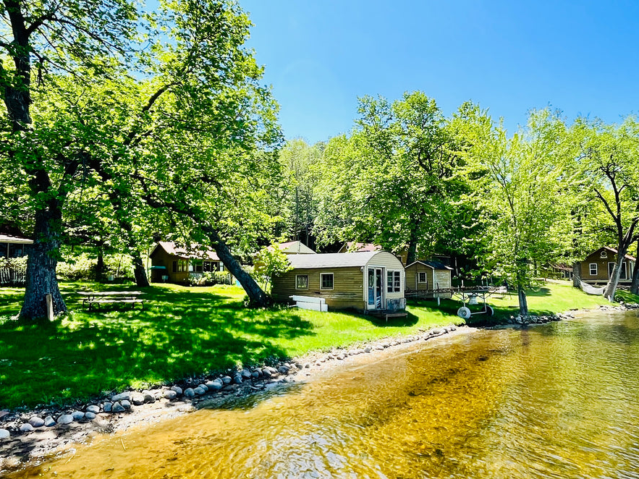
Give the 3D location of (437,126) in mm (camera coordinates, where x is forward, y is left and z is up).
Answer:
(34050, -11006, 10309)

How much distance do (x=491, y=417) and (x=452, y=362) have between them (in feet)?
18.4

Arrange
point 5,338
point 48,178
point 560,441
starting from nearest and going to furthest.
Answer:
point 560,441 < point 5,338 < point 48,178

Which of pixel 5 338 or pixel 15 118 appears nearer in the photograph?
pixel 5 338

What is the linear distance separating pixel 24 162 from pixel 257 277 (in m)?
13.8

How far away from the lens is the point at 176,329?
1502 cm

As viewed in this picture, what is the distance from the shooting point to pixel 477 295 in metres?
34.2

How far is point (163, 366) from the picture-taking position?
11851 millimetres

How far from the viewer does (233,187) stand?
19.8 m

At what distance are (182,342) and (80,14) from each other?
1309 centimetres

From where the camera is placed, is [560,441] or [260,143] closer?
[560,441]

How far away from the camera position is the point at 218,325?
16.7 m

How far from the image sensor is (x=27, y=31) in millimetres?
14815

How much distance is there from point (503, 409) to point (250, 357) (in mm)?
8416

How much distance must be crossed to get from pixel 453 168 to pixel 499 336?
1848 cm

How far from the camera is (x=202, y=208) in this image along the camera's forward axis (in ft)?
54.4

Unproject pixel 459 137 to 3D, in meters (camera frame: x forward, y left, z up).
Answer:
(31.87, -12.27, 8.76)

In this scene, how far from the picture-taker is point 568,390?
36.5 feet

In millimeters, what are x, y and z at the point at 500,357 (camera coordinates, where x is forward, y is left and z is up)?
(15481, -7804, -5076)

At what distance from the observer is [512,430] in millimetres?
8417

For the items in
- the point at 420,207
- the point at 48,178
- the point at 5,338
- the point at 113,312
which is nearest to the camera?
the point at 5,338

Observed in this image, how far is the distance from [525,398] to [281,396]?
7133mm

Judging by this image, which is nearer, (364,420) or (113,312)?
(364,420)
